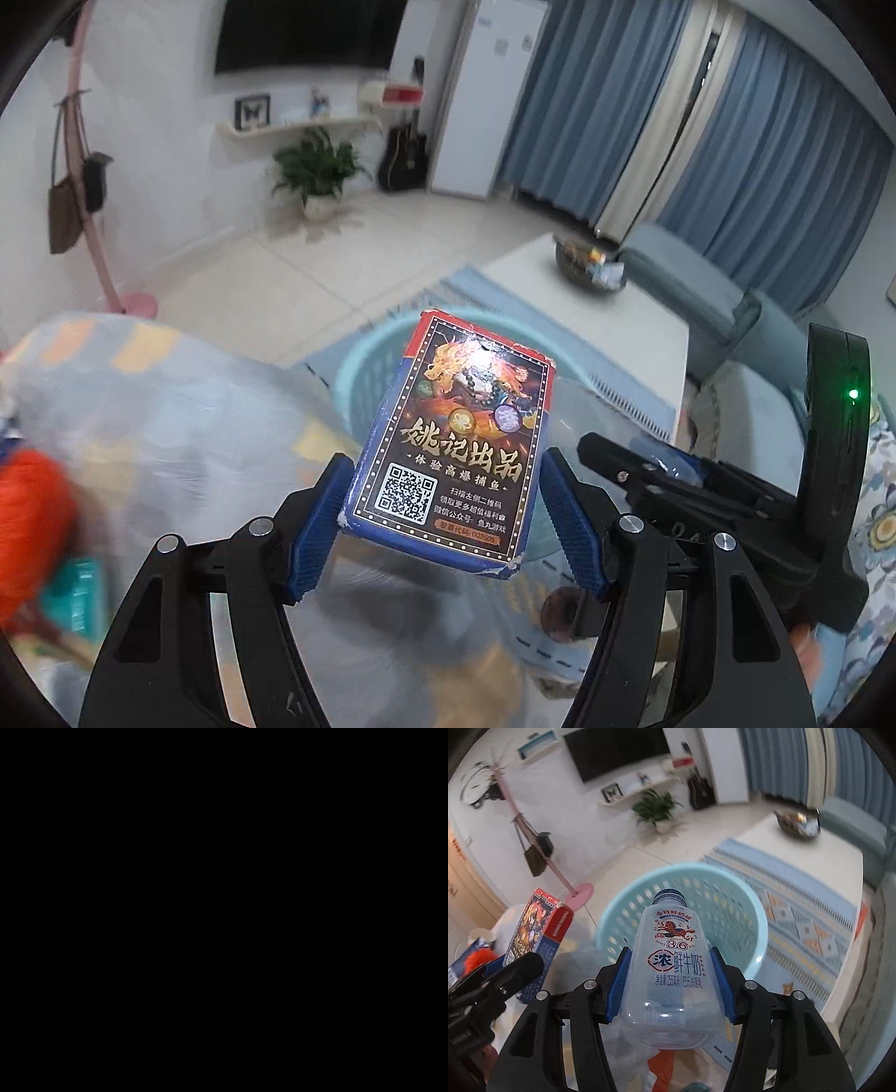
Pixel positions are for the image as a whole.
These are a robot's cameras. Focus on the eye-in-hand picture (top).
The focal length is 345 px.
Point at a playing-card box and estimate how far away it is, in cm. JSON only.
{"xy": [457, 441], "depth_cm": 10.6}
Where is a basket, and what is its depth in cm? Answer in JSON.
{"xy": [369, 376], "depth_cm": 31.6}
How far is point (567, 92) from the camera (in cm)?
173.8
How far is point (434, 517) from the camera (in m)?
0.092
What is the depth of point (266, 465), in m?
0.138
